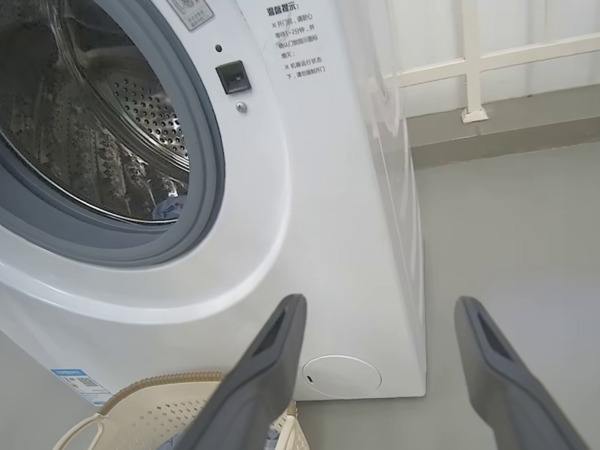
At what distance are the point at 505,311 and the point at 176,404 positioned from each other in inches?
20.09

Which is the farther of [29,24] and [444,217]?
[444,217]

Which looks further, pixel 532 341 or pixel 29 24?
pixel 29 24

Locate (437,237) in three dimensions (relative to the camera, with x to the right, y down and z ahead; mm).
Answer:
(293, 26, 766)

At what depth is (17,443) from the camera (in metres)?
0.69

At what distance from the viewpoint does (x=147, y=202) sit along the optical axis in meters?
0.70

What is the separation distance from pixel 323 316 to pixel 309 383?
0.475 feet

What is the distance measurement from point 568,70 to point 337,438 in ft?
3.61

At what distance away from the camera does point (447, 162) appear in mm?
982

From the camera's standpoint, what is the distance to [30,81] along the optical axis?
0.63m

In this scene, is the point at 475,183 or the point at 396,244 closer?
the point at 396,244

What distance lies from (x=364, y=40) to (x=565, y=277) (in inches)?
20.69

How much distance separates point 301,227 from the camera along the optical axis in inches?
13.80

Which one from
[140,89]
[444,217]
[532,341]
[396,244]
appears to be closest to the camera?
[396,244]

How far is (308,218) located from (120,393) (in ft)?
1.24

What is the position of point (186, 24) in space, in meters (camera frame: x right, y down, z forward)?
(-0.080, -0.145, 0.293)

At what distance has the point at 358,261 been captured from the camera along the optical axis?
1.179 ft

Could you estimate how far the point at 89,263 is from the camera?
47.9 cm

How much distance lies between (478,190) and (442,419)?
0.58 meters

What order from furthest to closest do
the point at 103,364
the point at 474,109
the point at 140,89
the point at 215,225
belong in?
the point at 474,109 → the point at 140,89 → the point at 103,364 → the point at 215,225

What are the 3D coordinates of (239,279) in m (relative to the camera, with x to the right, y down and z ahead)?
(-0.065, 0.061, 0.432)

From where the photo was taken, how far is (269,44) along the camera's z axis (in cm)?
26.7

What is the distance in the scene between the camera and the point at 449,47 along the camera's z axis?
0.94 m
